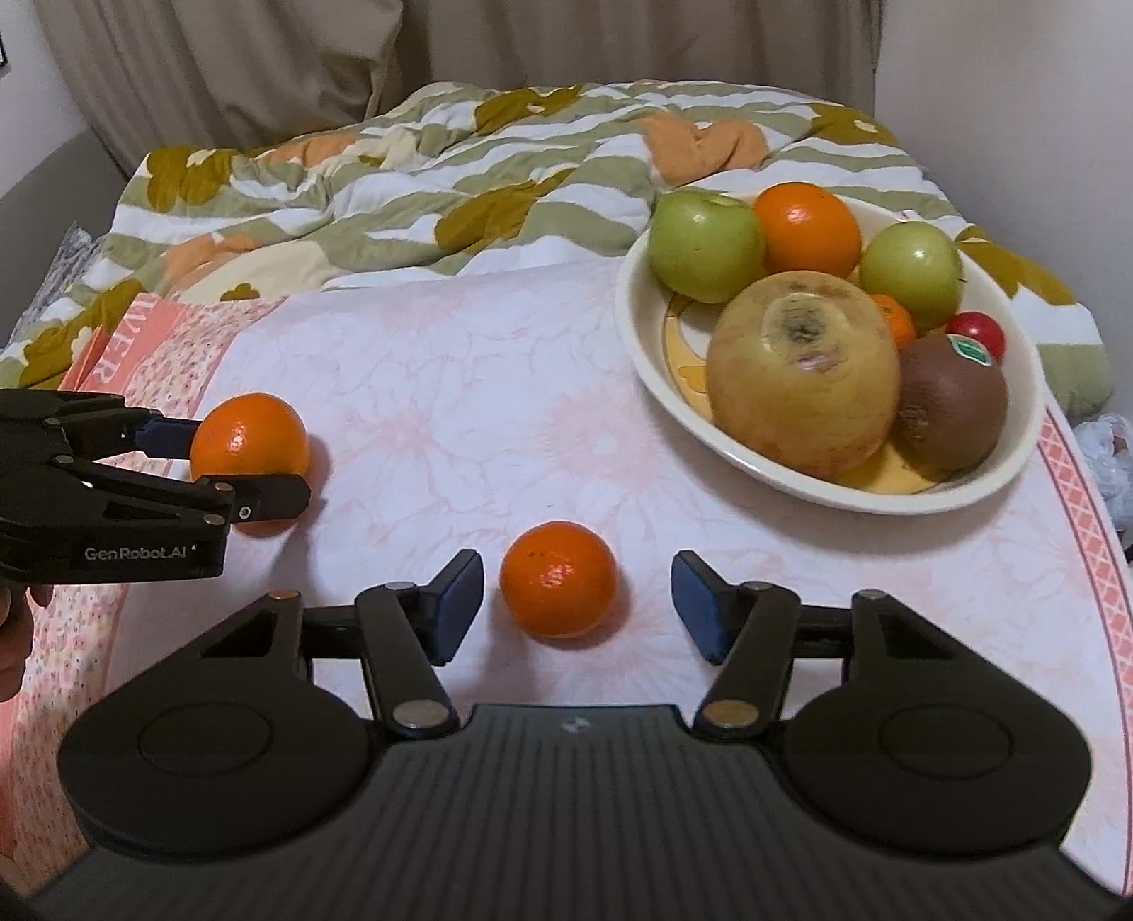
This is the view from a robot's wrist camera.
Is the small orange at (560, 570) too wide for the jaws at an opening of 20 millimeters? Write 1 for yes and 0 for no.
1

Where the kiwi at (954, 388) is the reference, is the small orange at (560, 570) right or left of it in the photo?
Left.

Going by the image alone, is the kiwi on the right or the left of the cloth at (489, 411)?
Right.

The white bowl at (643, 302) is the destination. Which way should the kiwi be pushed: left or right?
Left.

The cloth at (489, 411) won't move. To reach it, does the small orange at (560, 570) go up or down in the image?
Up.

